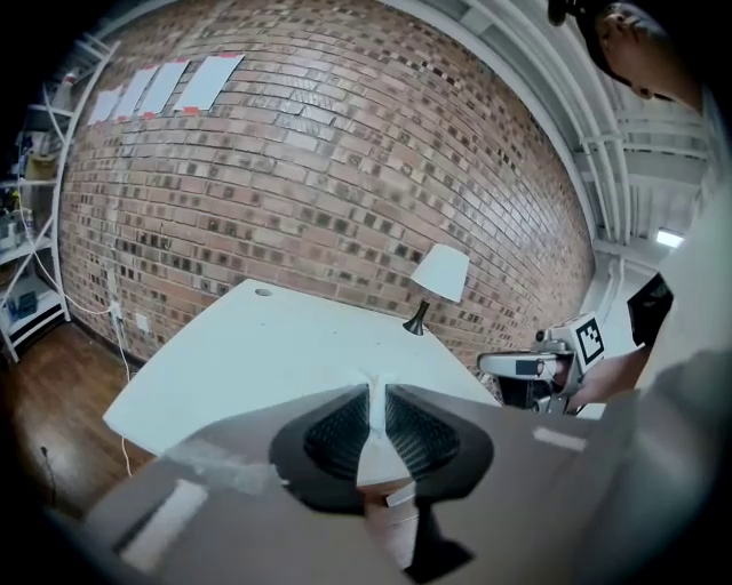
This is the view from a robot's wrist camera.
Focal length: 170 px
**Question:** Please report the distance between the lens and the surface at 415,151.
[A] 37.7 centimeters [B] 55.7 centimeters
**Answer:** [B]

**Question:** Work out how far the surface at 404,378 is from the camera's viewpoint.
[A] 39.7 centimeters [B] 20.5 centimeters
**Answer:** [A]

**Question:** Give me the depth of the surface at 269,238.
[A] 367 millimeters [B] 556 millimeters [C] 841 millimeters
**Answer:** [B]

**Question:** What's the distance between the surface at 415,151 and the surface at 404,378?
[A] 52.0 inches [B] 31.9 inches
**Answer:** [B]

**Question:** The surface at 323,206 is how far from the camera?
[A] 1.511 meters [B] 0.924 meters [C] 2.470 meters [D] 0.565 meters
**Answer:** [D]

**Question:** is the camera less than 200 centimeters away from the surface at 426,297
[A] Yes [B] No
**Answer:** [A]

